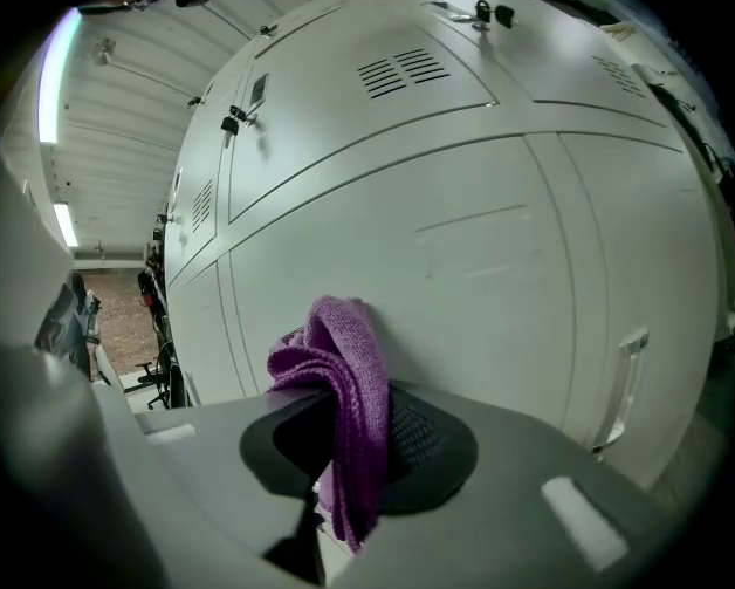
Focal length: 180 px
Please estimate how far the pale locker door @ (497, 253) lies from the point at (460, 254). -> 2.2 cm
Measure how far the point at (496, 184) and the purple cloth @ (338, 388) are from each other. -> 14.5 cm
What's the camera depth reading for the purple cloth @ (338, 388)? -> 8.7 cm
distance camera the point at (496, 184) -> 8.0 cm
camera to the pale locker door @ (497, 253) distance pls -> 8.4 cm
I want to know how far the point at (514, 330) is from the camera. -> 8.4 cm
